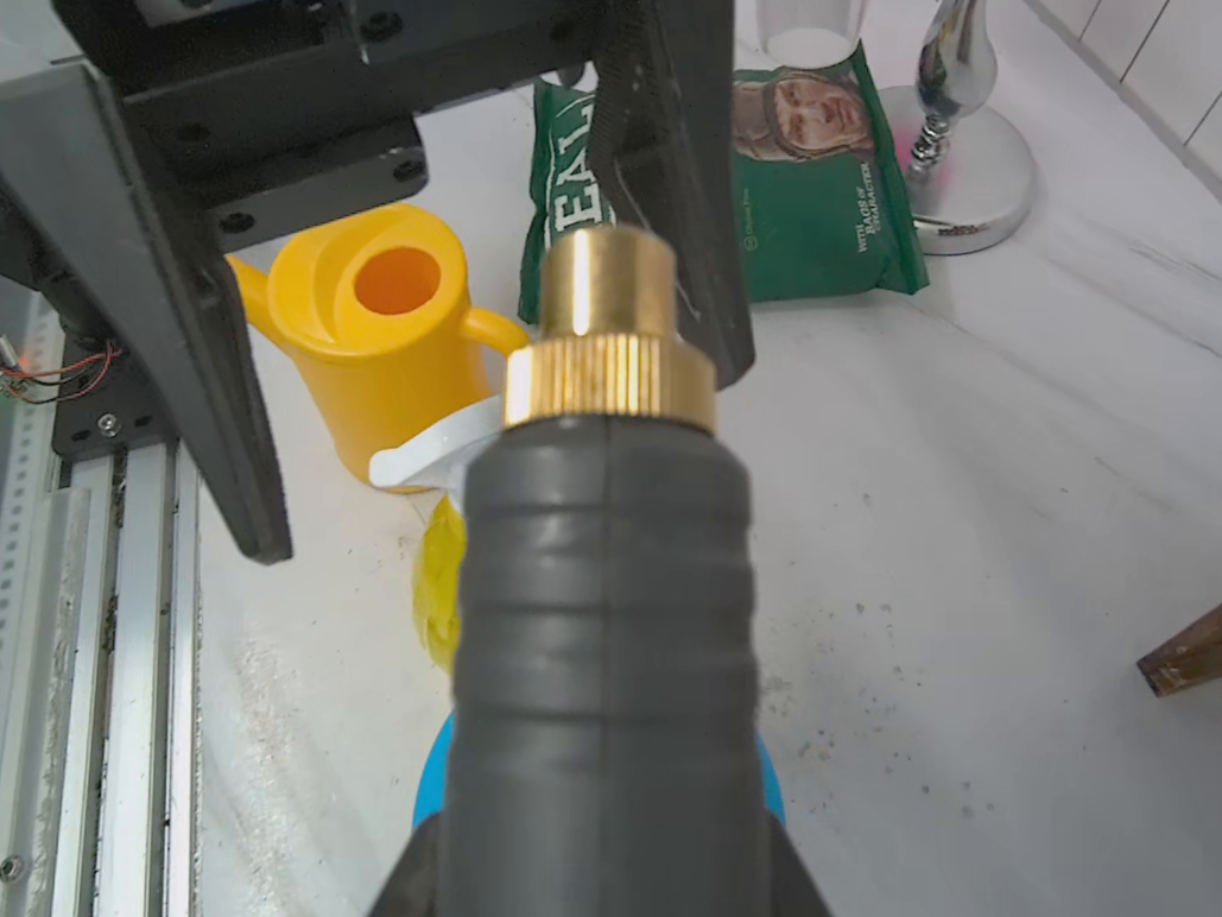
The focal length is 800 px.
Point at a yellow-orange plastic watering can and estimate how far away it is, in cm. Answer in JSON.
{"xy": [365, 307], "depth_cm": 38.5}
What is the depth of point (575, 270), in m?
0.072
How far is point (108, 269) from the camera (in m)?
0.121
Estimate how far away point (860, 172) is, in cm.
51.2
